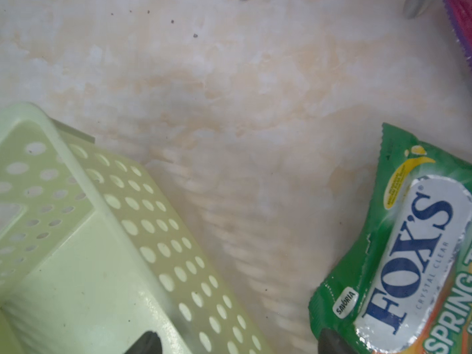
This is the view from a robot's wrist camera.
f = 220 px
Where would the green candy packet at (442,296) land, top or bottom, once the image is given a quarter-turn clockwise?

bottom

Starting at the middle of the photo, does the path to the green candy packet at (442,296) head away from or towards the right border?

towards

